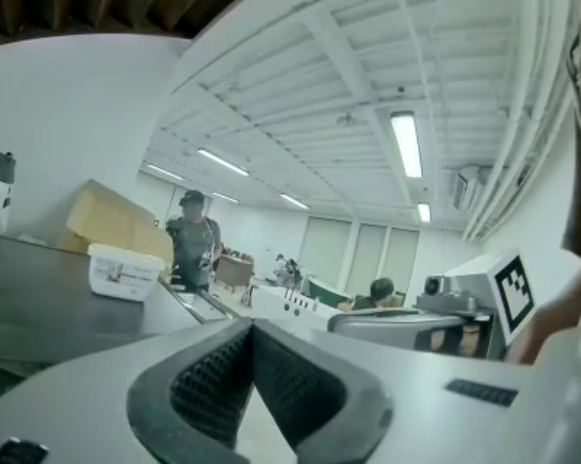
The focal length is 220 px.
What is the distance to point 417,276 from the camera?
4.910 meters

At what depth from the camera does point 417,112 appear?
1.897m

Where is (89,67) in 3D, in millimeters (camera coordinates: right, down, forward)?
(-1274, -1092, 823)

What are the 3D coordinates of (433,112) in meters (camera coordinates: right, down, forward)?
(1.415, -1.100, 1.809)

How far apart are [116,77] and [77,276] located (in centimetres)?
153.7

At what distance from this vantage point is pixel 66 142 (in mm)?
878

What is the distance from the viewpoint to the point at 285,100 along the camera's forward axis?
225.6 cm

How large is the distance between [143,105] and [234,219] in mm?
4570

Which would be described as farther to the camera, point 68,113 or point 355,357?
point 68,113

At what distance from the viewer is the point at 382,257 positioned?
5.220 metres

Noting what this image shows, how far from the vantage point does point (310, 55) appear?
5.093 ft

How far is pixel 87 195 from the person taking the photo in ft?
2.460

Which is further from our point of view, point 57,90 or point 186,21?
point 186,21

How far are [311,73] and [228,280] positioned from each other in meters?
4.389

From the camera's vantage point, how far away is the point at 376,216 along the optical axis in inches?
203.90

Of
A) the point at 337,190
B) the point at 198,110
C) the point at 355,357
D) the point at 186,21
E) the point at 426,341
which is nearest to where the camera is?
the point at 355,357

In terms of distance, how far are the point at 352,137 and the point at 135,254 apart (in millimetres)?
2865

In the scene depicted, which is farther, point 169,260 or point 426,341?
point 169,260

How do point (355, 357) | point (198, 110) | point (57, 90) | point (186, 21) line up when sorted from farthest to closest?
point (198, 110) → point (186, 21) → point (57, 90) → point (355, 357)

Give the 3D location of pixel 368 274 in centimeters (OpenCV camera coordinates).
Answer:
(187.8, 103.3, 527.2)

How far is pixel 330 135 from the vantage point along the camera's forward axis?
2793 mm

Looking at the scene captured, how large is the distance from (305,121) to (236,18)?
1.639m

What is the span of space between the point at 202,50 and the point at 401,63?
5.213ft
